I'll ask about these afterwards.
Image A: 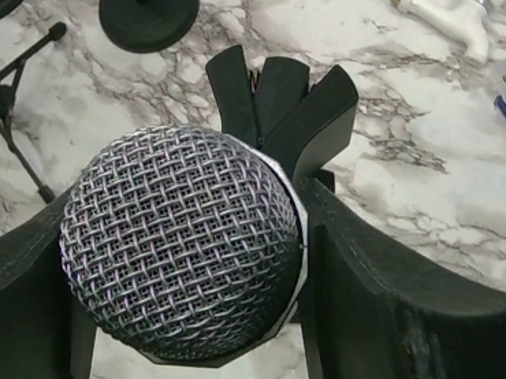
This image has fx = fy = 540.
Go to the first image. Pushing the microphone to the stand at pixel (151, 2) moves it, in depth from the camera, farther
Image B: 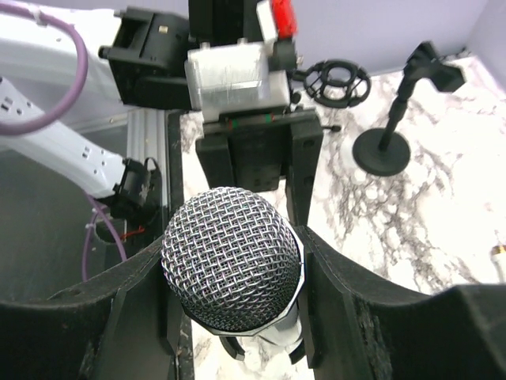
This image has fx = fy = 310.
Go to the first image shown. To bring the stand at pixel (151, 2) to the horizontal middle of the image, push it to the right.
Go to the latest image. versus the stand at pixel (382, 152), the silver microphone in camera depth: closer
